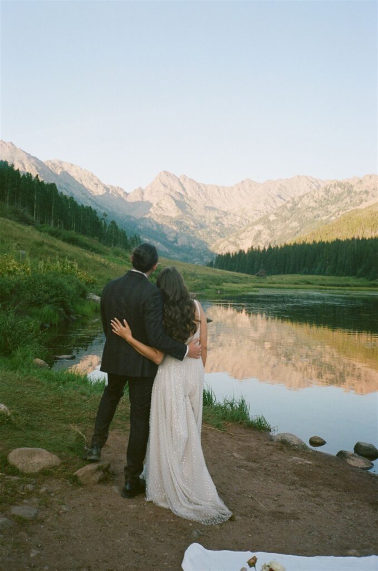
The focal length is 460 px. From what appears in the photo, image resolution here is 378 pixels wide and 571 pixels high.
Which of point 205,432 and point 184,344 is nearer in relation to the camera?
point 184,344

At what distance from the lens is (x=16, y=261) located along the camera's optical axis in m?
26.2

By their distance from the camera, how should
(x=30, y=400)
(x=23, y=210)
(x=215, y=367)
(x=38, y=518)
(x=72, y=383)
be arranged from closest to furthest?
(x=38, y=518) → (x=30, y=400) → (x=72, y=383) → (x=215, y=367) → (x=23, y=210)

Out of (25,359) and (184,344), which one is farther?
(25,359)

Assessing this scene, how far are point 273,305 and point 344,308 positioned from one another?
768 cm

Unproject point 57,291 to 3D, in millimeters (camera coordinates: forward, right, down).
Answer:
(25266, -7275, 322)

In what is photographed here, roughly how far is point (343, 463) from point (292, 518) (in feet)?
11.4

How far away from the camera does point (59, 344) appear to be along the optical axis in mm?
19375

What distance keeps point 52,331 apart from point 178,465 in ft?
58.5

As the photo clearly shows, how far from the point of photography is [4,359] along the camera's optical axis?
12898 mm

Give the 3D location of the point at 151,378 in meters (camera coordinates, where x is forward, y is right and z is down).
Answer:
(5.92, -0.48, 1.21)

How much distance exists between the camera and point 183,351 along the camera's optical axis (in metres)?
5.64

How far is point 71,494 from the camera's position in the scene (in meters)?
5.92

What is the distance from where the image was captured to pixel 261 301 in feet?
186

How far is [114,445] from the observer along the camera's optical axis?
791 cm

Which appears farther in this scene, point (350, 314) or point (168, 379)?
point (350, 314)

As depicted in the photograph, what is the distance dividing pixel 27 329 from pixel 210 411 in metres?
7.48

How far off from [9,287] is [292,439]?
14355 mm

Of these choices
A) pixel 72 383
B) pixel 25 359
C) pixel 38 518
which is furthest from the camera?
pixel 25 359

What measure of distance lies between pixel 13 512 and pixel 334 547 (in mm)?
3694

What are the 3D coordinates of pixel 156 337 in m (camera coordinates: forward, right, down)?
(5.57, -0.40, 0.63)

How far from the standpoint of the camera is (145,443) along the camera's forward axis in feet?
19.6

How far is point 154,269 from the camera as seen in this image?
619 centimetres
